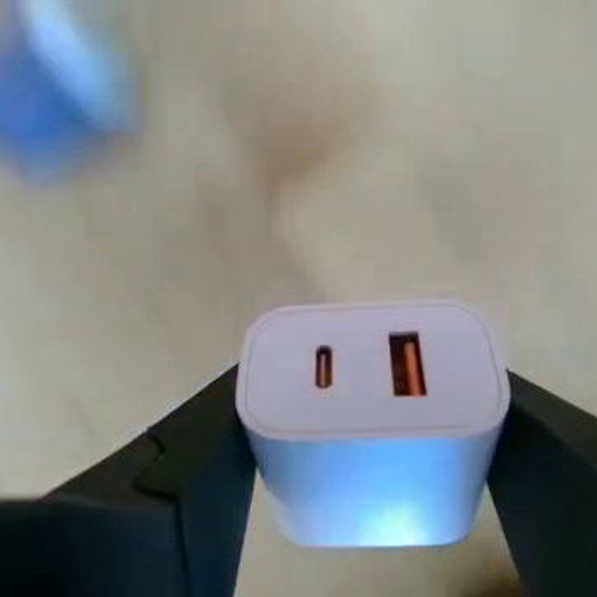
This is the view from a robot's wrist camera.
Any idea how wide the pale lilac-white block is?
about 3.9 centimeters

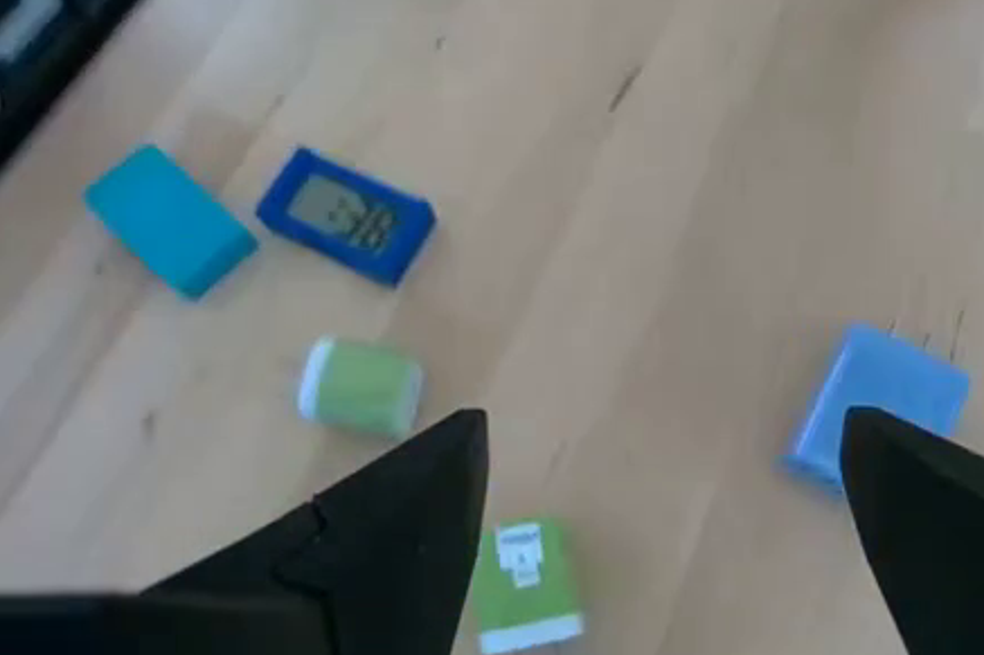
Any idea how wide the teal rectangular block is?
about 3.7 centimeters

